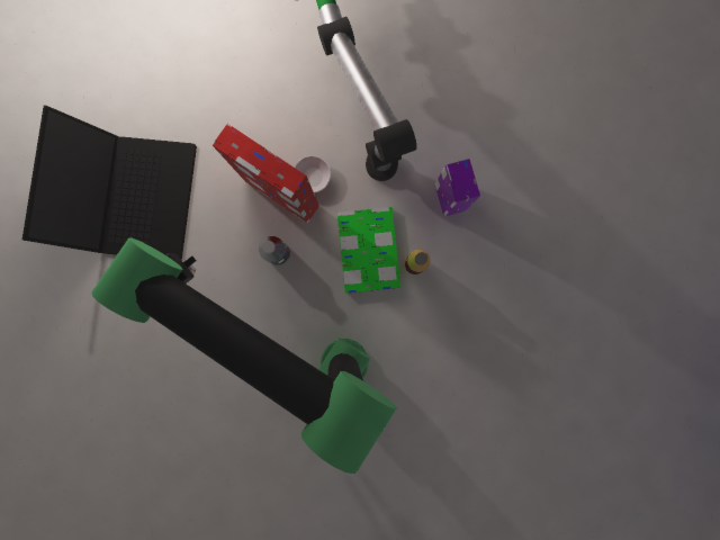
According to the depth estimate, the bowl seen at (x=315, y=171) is 1.31 m from the camera.
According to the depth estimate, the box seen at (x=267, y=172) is 1.02 m from the camera.
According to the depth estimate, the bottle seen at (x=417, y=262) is 1.14 m from the camera.
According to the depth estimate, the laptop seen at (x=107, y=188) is 1.30 m from the camera.
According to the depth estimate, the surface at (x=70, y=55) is 1.35 m from the camera.
